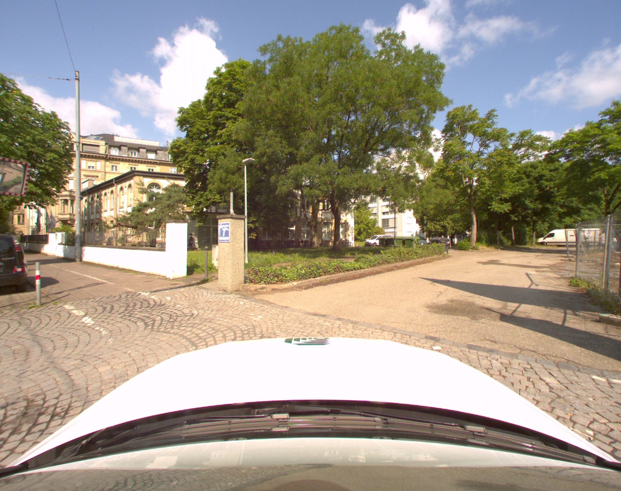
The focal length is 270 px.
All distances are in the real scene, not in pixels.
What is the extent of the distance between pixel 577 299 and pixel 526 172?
36.2m

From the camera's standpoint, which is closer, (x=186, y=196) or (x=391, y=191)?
(x=391, y=191)

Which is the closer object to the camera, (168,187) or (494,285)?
(494,285)

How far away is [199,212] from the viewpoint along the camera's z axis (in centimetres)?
2465

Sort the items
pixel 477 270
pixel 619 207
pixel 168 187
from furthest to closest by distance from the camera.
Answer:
pixel 619 207 > pixel 168 187 > pixel 477 270

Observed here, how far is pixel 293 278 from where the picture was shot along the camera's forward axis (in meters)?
7.90

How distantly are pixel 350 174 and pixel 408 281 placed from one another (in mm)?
6839

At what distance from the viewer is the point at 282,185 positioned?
1312 centimetres

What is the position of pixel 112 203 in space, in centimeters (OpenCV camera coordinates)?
(-2353, -487, 3135)

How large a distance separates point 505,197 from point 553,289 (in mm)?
21553

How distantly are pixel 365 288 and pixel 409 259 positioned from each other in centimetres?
880

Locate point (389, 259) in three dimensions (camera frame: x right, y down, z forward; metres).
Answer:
(3.83, 0.67, 13.41)

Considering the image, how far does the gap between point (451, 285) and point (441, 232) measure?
3795 centimetres

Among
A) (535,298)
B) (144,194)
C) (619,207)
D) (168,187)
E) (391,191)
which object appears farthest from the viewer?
(619,207)

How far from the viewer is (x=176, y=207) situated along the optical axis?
21.1m

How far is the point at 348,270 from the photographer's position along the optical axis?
396 inches

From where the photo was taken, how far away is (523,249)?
3007 cm

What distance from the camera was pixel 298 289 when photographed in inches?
284

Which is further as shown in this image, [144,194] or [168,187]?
[144,194]

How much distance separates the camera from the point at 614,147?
20.0 metres

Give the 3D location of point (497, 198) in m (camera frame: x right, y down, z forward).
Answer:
(17.57, -4.36, 25.97)

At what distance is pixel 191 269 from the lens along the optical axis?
31.0 feet

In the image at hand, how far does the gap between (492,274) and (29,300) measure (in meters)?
14.6
